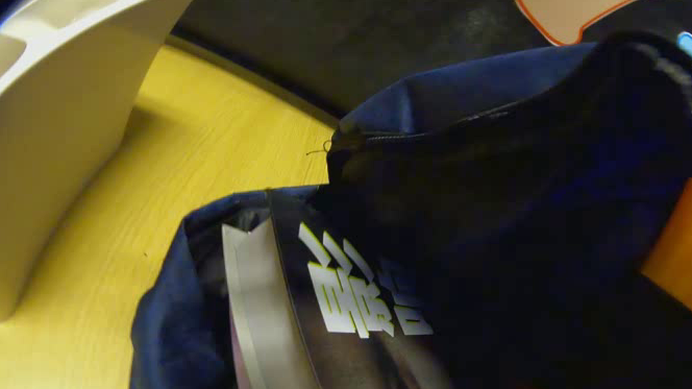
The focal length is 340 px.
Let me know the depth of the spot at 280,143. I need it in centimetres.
41.9 cm.

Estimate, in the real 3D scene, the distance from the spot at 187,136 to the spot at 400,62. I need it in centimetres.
27.5 cm.

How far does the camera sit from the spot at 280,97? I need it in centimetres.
47.3 cm.

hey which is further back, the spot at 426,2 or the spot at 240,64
The spot at 240,64.

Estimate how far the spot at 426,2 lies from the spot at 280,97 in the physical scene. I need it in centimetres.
25.0 cm.

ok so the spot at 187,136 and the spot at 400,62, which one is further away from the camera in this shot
The spot at 400,62.

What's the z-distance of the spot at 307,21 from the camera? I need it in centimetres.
37.1 cm.

